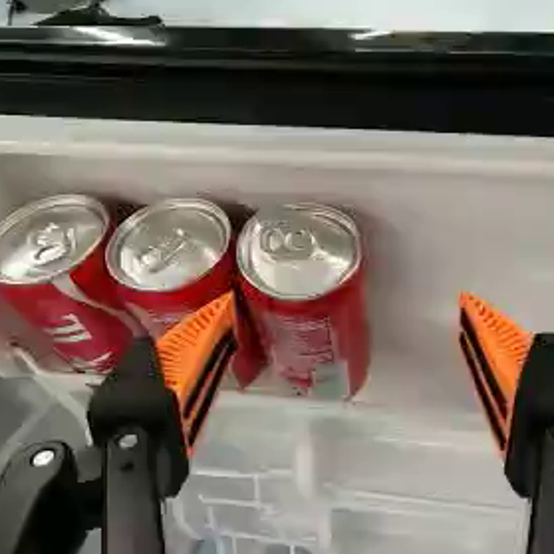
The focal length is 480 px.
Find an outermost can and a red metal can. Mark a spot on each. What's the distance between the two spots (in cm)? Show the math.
Outermost can: at (171, 253), depth ≈ 20.3 cm
Red metal can: at (298, 253), depth ≈ 19.8 cm
Gap across the image ≈ 5.5 cm
Depth gap = 20.3 - 19.8 = 0.5 cm
Total distance = sqrt(gap across the image^2 + depth gap^2) = sqrt(5.5^2 + 0.5^2) = 5.5 cm
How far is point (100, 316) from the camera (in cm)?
21.7
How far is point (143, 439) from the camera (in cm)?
11.8
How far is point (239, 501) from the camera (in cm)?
39.6
